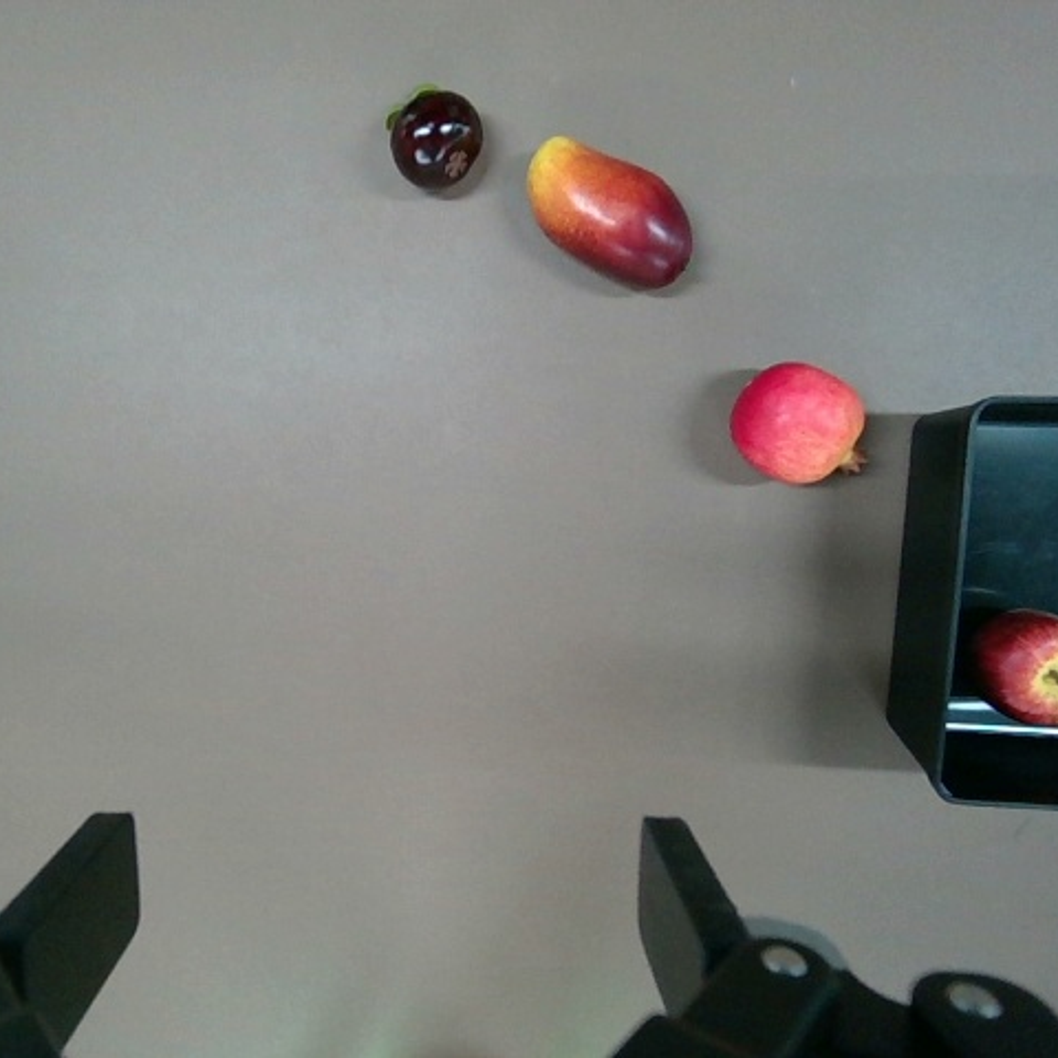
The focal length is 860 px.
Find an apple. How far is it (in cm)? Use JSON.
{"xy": [1039, 666], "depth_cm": 52.5}
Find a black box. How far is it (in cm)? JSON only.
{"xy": [1023, 483], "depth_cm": 57.2}
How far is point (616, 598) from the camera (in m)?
0.62
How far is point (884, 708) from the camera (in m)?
0.61
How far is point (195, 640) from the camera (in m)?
0.67
